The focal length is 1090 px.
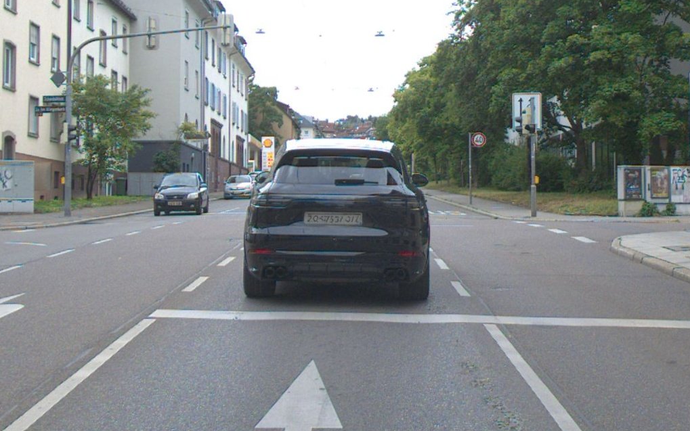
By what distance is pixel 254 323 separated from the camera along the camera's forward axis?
996 cm

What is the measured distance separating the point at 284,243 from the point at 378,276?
3.17 feet

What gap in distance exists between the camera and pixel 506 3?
43.0 meters

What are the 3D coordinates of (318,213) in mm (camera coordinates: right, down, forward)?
(-258, -23, 10742)

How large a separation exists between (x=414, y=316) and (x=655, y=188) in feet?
79.5

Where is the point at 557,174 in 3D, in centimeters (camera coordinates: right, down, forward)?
(1116, -200, 5693)

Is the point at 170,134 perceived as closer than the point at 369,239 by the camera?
No

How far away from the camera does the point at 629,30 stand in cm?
3777

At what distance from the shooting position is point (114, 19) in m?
60.4

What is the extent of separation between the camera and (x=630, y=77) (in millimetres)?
36491

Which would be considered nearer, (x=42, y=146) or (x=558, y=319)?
(x=558, y=319)

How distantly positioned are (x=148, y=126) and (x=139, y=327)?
43324 mm

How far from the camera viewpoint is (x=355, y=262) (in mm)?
10333

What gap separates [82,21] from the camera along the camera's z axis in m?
53.6

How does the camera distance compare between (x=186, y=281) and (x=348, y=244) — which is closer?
(x=348, y=244)

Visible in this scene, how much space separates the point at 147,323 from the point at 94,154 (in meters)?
40.5

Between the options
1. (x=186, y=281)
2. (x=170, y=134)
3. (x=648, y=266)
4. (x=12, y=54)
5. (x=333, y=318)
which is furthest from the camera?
(x=170, y=134)

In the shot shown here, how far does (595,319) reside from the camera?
1058 centimetres

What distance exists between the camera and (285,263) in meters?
10.8

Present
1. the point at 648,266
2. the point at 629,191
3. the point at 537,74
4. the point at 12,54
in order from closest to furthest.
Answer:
the point at 648,266 → the point at 629,191 → the point at 537,74 → the point at 12,54

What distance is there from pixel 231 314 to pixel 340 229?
1.30 metres

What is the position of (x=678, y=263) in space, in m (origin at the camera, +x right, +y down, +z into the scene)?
(4.64, 0.64, 15.10)

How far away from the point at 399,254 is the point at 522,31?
99.3ft
